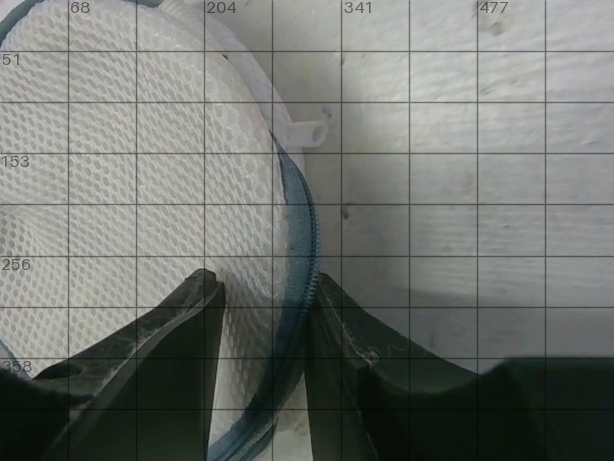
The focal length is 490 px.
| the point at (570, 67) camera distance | 11.5 centimeters |
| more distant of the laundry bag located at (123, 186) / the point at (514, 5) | the laundry bag located at (123, 186) |
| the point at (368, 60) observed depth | 14.2 centimeters |
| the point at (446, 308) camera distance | 14.0 centimeters |
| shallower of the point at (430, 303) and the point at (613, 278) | the point at (613, 278) |
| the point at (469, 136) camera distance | 13.0 centimeters |
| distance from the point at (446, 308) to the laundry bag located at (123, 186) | 10.7 centimeters |
